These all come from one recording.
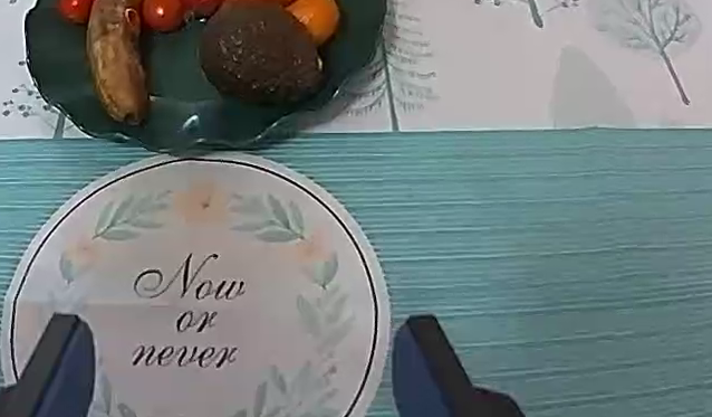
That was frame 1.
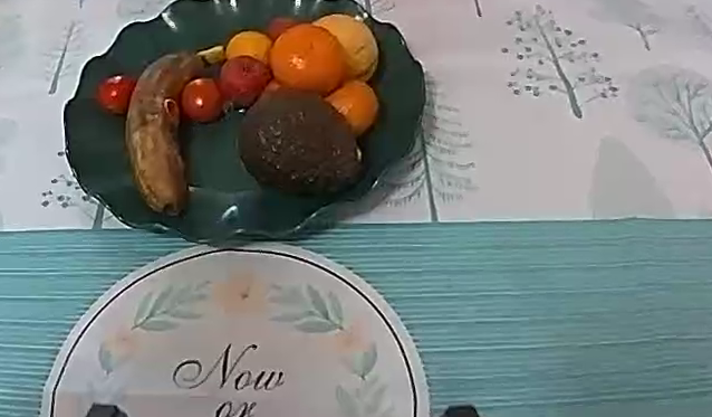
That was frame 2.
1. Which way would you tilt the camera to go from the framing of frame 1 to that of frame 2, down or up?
up
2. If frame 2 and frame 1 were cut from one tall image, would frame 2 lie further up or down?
up
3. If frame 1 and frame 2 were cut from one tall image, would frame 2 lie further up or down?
up
